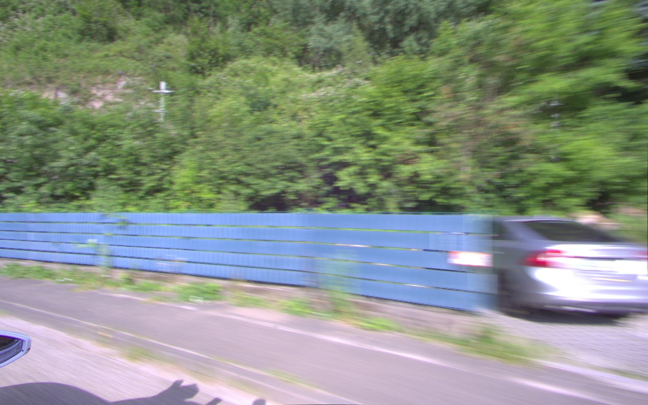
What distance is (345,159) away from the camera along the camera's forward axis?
34.2 ft

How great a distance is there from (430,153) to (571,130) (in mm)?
4398

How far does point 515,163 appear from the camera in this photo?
9776mm

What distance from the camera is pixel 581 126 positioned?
994 cm

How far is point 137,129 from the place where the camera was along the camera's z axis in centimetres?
1222

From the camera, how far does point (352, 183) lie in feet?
34.5

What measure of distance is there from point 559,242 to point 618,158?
7577 millimetres

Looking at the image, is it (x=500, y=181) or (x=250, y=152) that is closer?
(x=500, y=181)

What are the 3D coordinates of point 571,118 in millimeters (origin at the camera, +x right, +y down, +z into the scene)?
(7939, -2784, 10653)

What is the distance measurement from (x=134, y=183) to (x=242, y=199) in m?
4.19

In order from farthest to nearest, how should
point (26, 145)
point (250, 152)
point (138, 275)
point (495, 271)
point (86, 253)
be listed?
point (250, 152) > point (26, 145) > point (86, 253) > point (138, 275) > point (495, 271)

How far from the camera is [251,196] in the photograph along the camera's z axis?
1233 cm

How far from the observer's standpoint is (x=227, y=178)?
13.1 m

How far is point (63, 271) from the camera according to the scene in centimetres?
662

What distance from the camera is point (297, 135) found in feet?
40.6

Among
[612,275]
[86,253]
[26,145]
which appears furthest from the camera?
[26,145]

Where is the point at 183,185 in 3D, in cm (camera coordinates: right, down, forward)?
(-473, -74, 1107)

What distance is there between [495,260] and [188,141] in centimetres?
1162

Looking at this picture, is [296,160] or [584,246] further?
[296,160]

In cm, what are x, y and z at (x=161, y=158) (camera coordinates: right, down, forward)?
(-632, -185, 1282)

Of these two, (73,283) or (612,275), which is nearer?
(612,275)

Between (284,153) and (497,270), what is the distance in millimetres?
8180

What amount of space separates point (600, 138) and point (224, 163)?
11867 mm
